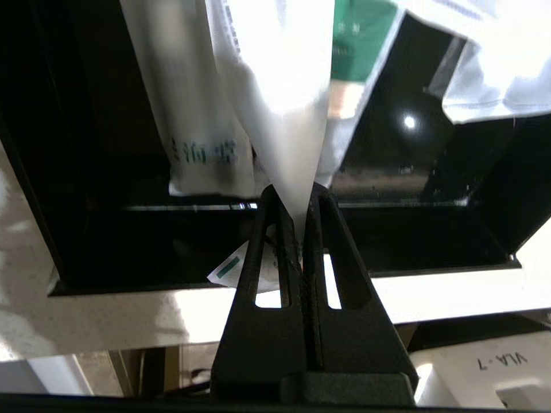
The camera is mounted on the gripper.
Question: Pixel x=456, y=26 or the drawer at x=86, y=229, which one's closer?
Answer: Pixel x=456, y=26

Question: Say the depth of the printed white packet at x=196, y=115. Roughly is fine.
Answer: 12 centimeters

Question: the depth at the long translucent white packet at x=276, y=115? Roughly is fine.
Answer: 10 centimeters

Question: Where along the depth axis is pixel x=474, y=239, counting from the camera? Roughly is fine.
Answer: 19 centimeters

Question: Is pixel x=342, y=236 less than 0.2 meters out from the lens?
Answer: Yep

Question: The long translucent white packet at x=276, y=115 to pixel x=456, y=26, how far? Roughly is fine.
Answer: 6 centimeters

